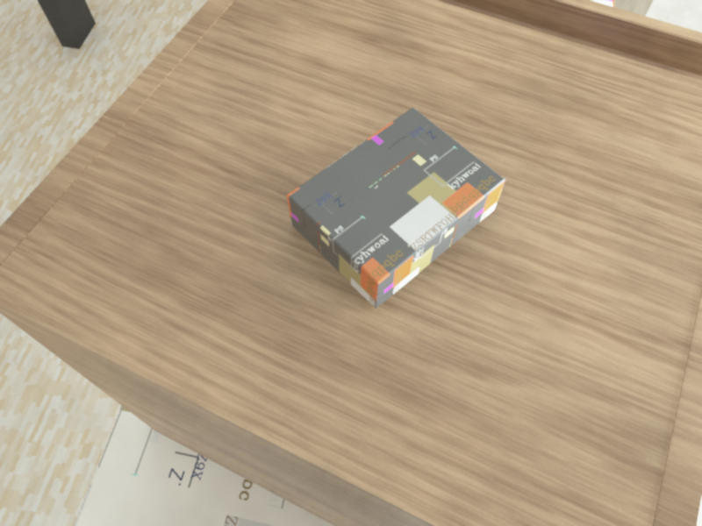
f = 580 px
the surface at x=231, y=292 observed depth (mm): 301
depth at the box located at x=394, y=204 (mm): 292
farther object (the surface at x=404, y=174 | the surface at x=426, y=10): surface at x=426, y=10
sensor-to-surface at x=487, y=222 distance (mm): 322
the surface at x=226, y=468 compared to the surface at x=545, y=229, nearer: surface at x=545, y=229
straight-line distance the surface at x=404, y=174 to the box located at x=394, y=204 (mm): 20
camera range to the surface at x=694, y=71 (mm): 440
point-to-point distance the surface at x=694, y=71–the surface at x=226, y=468 (mm): 540
